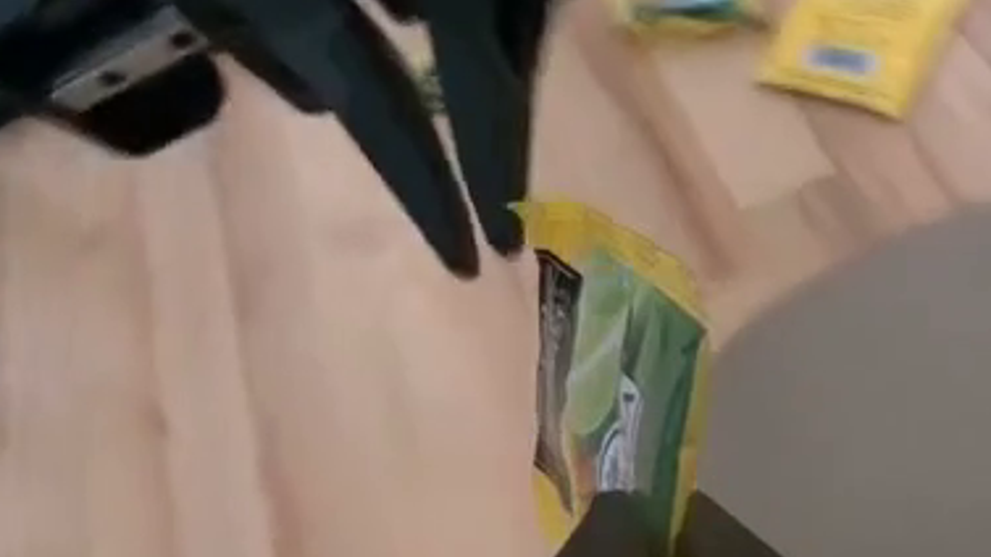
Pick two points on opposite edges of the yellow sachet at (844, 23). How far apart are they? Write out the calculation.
Actual size: about 6.6 cm
Opposite edges: (792, 10), (942, 49)
Size in the image = sqrt((942 - 792)^2 + (49 - 10)^2) = 155 px
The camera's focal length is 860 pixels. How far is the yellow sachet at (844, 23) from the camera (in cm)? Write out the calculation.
Depth = focal length * actual size / size in the image = 860 * 6.6 / 155 = 36.6 cm
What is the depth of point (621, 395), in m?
0.11
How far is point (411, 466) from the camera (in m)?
0.35
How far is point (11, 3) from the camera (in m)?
0.17
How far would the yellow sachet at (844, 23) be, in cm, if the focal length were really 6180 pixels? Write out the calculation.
Depth = focal length * actual size / size in the image = 6180 * 6.6 / 155 = 263.1 cm
